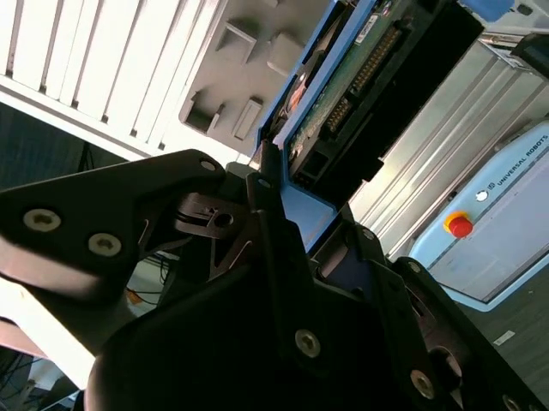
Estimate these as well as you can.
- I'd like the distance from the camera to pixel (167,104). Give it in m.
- 0.440 m.
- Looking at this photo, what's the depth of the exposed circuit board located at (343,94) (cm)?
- 12.3 cm.
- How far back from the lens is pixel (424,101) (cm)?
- 11.9 cm.
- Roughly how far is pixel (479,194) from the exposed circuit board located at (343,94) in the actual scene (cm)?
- 42.5 cm.
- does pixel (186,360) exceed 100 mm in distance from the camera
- No.
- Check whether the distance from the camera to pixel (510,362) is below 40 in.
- No.
